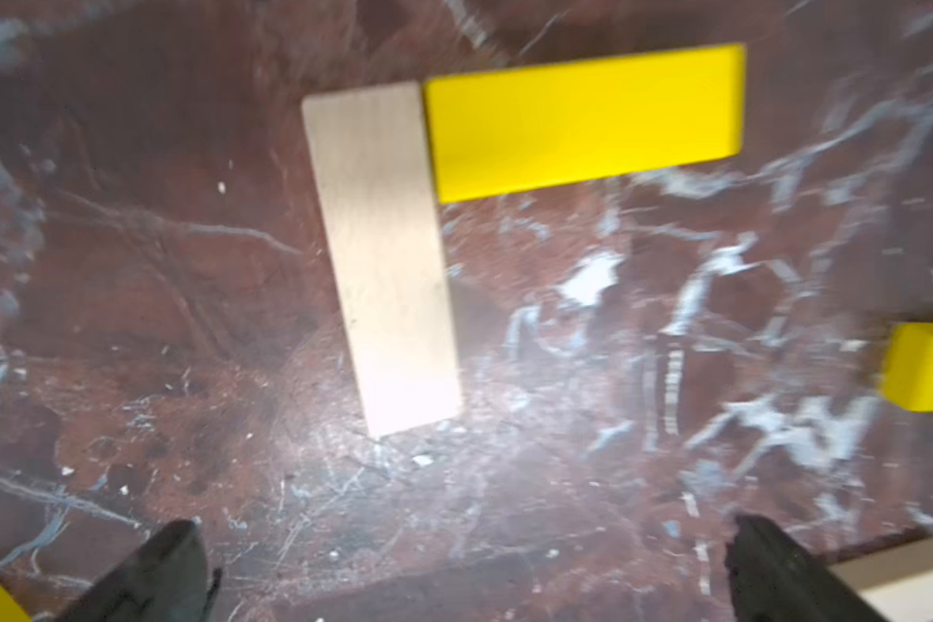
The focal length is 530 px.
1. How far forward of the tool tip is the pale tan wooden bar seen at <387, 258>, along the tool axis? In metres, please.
Approx. 0.062m.
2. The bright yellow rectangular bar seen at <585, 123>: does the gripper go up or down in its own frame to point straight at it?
You'd move up.
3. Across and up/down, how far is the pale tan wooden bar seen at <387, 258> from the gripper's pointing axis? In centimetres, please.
You'd move 2.1cm to the left and 2.2cm up.
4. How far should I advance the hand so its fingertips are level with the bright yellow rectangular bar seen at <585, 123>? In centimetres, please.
8.1cm from the fingertips.
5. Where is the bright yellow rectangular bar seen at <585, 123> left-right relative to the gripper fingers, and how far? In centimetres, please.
3.2cm to the right, more or less.
